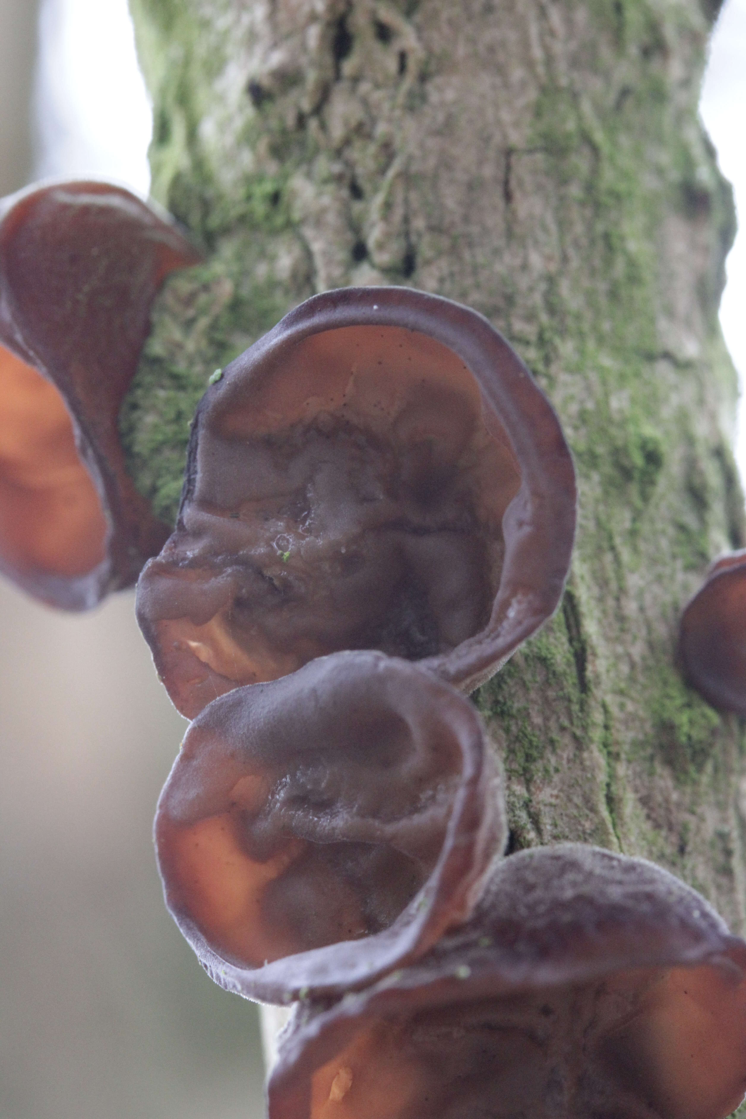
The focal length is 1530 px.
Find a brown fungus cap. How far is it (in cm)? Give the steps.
Pixel: (362, 503)
Edge pixels: (151, 647), (534, 382)
Span in the image = √((534 - 151)² + (647 - 382)²) = 466 px
True span ≈ 5.2 cm
Depth = focal length · true span / span in the image = 1530 · 5.2 / 466 = 17.1 cm
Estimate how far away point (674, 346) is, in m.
0.216
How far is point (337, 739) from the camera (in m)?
0.157
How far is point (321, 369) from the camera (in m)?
0.170
